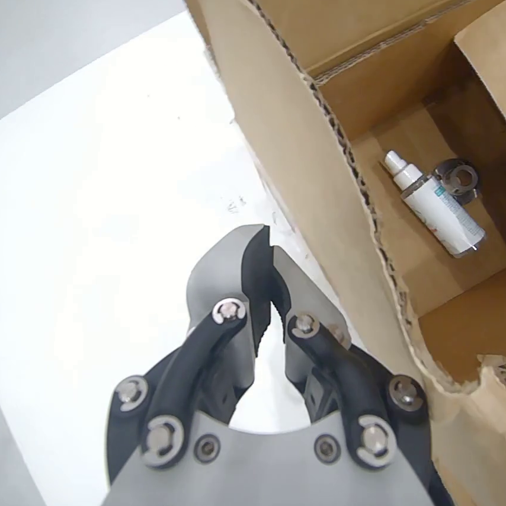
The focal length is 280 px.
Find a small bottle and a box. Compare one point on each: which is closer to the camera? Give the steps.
Small bottle: at (425, 195), depth ≈ 29.8 cm
Box: at (490, 50), depth ≈ 20.1 cm
Depths: 20.1 < 29.8
Closer to the camera: box
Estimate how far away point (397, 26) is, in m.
0.184
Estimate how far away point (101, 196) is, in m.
0.366
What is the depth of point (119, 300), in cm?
35.6
